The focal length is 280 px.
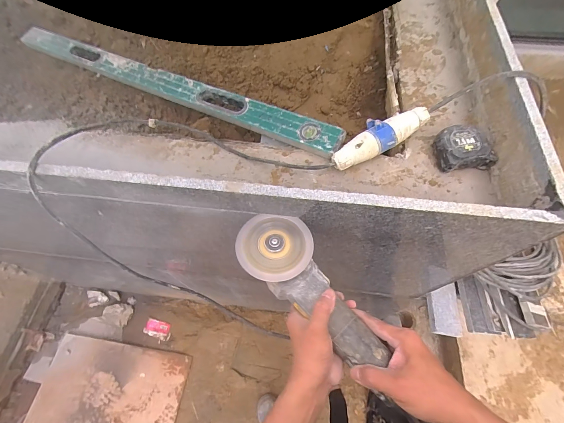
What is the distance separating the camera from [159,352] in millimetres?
1261

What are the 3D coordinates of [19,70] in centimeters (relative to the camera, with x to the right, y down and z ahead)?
(-75.0, -40.2, 79.1)

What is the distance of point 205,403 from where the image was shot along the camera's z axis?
118.7 centimetres

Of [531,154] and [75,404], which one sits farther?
[75,404]

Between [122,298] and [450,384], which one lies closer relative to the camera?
[450,384]

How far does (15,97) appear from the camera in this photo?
74.0cm

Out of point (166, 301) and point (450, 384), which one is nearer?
point (450, 384)

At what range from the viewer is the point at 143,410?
1165mm

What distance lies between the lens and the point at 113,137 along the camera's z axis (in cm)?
56.5

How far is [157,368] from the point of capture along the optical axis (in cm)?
123.0

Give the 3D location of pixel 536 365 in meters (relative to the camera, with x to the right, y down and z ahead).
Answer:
(1.142, 0.689, 1.241)

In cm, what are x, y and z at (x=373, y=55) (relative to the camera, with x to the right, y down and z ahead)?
(26.9, -45.7, 80.9)

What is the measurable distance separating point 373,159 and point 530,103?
24.5 centimetres

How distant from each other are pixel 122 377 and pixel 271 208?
51.04 inches

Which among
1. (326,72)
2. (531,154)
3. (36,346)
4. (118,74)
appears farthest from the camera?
(36,346)

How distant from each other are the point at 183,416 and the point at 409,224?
1.28m

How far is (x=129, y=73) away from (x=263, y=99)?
1.112 ft

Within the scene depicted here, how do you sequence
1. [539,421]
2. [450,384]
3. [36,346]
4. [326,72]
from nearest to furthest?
[450,384] → [326,72] → [539,421] → [36,346]

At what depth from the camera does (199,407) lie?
1.18m

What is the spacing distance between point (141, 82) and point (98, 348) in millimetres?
1231

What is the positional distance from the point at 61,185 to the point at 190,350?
1.09 meters

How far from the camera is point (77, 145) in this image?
0.56 meters

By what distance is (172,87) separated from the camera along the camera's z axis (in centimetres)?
63.9
